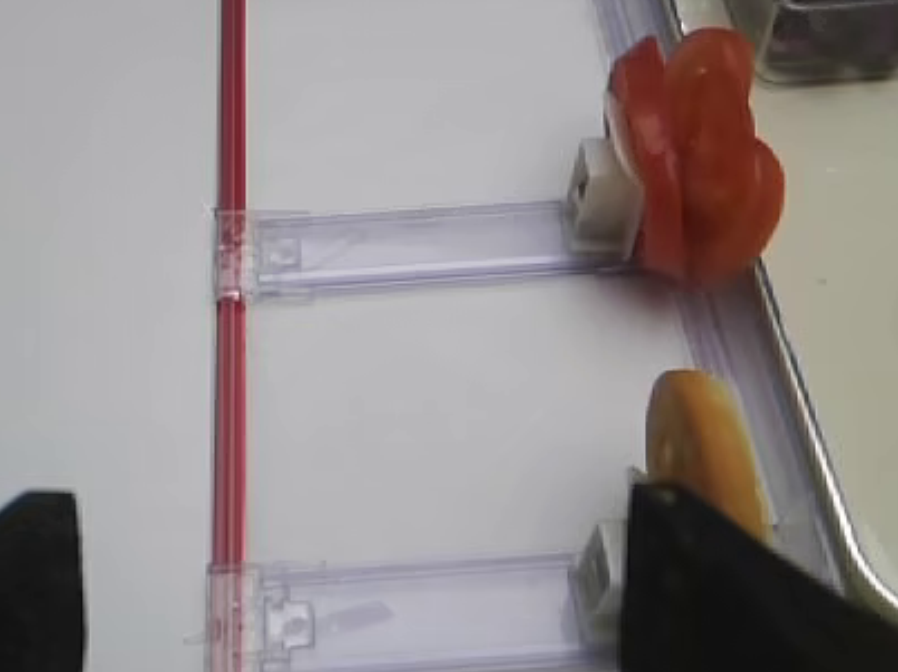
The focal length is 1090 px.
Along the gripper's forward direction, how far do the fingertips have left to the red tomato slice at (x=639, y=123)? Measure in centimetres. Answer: Approximately 25.2 cm
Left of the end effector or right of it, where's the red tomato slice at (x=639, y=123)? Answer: Right
